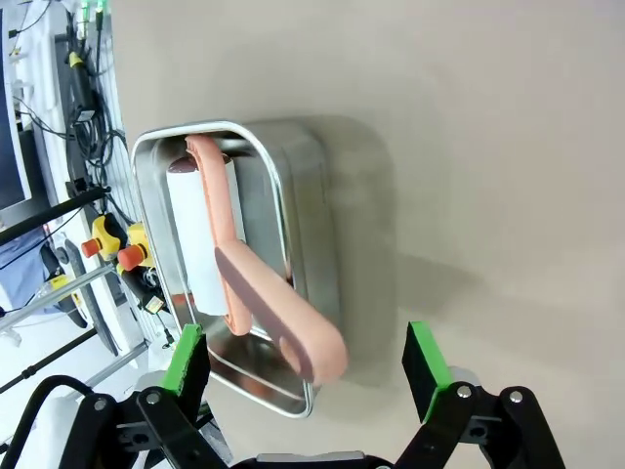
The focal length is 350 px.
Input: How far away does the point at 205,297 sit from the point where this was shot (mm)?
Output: About 237 millimeters
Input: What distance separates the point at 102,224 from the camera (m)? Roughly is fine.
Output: About 0.69 meters
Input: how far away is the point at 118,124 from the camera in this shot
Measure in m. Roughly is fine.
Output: About 0.58 meters
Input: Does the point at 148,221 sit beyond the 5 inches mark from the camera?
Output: Yep
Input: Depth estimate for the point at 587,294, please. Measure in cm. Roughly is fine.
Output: About 13 centimeters
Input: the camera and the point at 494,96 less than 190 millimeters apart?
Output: Yep
